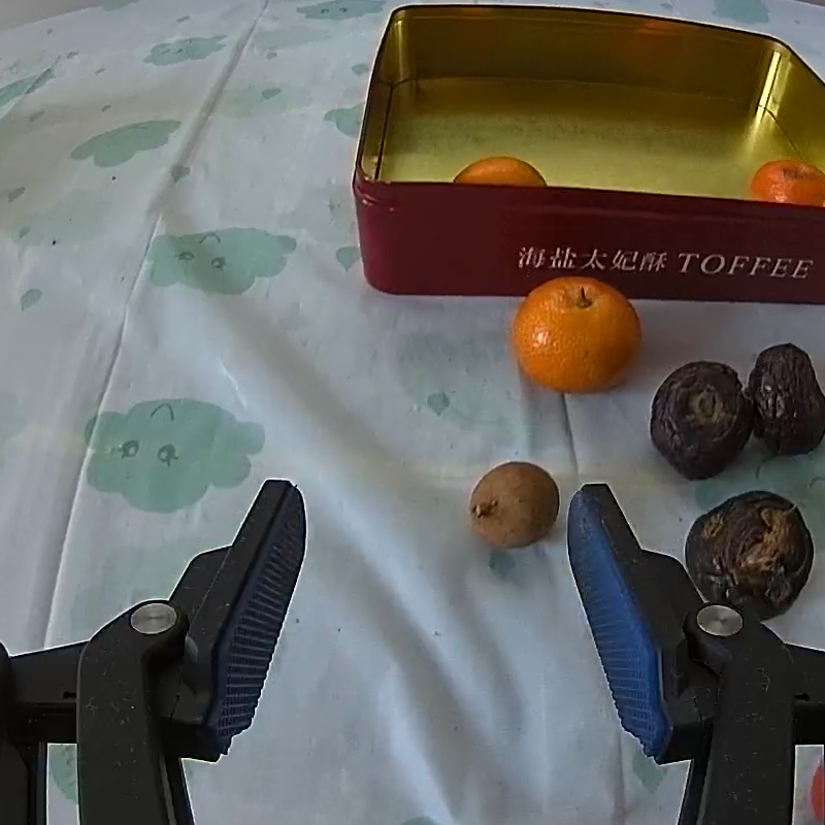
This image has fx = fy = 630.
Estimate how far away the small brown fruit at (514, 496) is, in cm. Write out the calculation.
Real size ≈ 2.5 cm
Edge pixels: (514, 461), (514, 549)
Size in the image = 549 − 461 = 88 px
Depth = focal length × real size ÷ size in the image = 630 × 2.5 ÷ 88 = 17.9 cm
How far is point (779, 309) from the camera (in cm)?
23.8
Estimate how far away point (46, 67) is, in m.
0.42
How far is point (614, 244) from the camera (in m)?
0.22
